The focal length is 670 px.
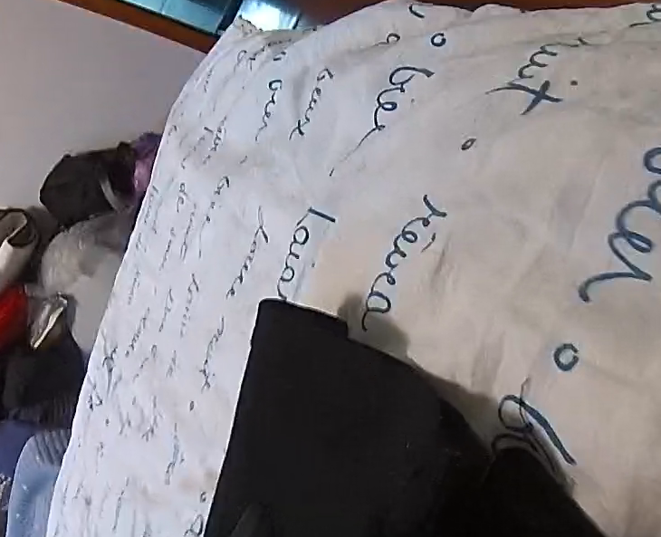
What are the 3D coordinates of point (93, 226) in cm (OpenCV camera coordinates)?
(-78.4, -15.3, 216.0)

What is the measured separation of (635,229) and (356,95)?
0.157 m

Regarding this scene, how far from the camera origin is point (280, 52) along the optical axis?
14.31 inches

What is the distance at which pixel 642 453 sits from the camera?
4.12 inches

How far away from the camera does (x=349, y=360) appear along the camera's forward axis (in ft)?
0.504

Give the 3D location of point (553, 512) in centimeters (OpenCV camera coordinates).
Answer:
(4.0, 4.3, 11.1)

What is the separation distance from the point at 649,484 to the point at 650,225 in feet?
0.159

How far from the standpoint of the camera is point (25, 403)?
1904 mm

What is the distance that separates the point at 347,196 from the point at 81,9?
2393 millimetres

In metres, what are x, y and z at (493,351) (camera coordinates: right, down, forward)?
(0.036, 0.018, 0.147)

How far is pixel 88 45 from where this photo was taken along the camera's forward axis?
229.7 cm

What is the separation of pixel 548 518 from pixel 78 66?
253.3 centimetres

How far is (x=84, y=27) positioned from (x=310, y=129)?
2.328 m

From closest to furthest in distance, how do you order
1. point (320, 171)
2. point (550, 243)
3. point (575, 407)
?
point (575, 407) → point (550, 243) → point (320, 171)

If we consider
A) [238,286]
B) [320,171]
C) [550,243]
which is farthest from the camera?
[238,286]

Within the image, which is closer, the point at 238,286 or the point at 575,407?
the point at 575,407

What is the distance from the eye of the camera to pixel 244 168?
36.3cm

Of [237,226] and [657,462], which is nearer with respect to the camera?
[657,462]

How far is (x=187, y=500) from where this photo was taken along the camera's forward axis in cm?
31.8

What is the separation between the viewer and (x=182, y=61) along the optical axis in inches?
95.48

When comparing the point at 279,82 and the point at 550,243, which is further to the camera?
the point at 279,82

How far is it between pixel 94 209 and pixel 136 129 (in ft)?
1.293

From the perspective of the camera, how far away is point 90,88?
7.700ft
